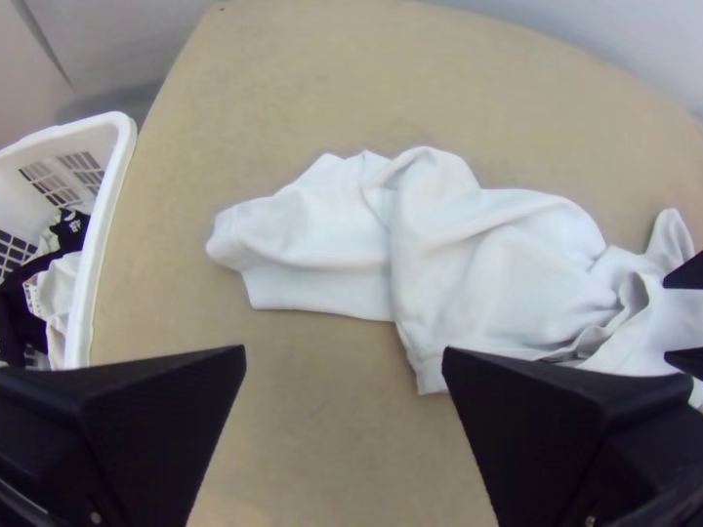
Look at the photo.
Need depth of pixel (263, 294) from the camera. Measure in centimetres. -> ~23 centimetres
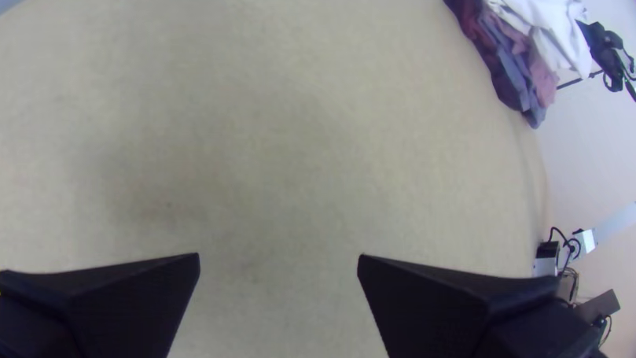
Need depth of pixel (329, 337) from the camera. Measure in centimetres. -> ~18 centimetres
